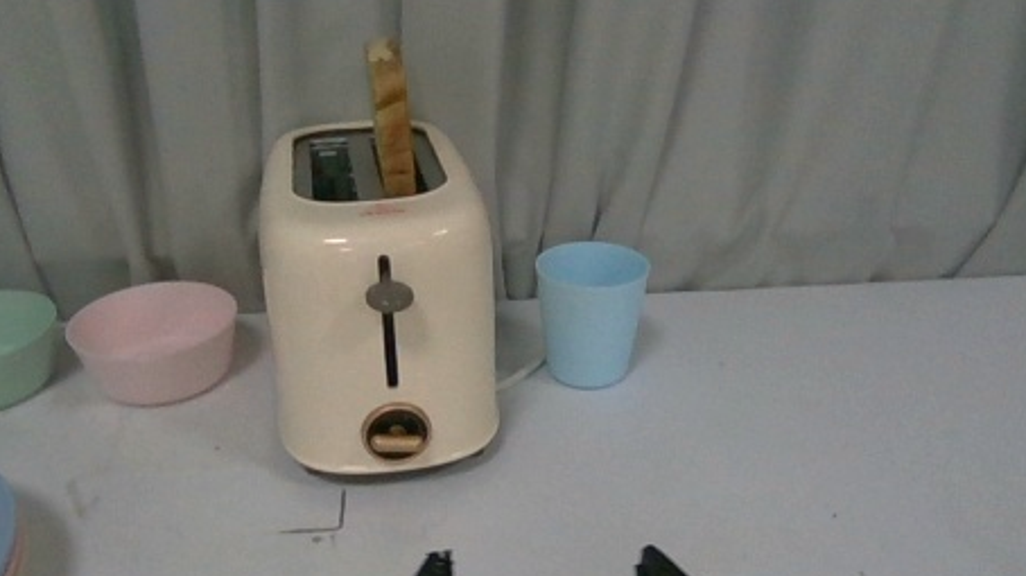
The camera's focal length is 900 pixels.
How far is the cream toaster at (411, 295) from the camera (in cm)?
50.0
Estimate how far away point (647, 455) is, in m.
0.566
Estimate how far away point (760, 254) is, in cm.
73.8
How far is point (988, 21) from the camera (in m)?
0.638
